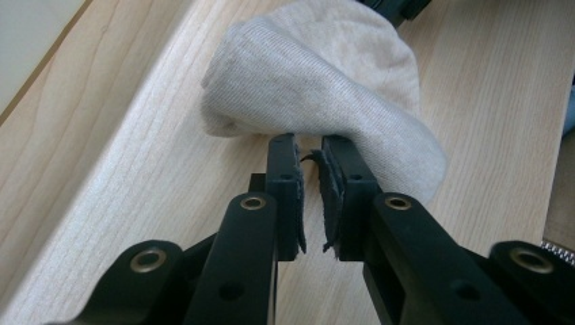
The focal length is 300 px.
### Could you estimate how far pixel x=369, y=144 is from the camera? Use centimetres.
8.8 cm.

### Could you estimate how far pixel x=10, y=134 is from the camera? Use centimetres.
12.3 cm.

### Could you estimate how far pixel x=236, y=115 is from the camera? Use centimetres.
9.0 cm.

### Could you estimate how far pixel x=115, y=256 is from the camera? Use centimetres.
11.8 cm.

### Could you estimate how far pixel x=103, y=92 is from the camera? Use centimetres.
13.2 cm.

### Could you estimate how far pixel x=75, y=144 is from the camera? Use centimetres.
12.6 cm.

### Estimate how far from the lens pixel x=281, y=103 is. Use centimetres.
8.7 cm.

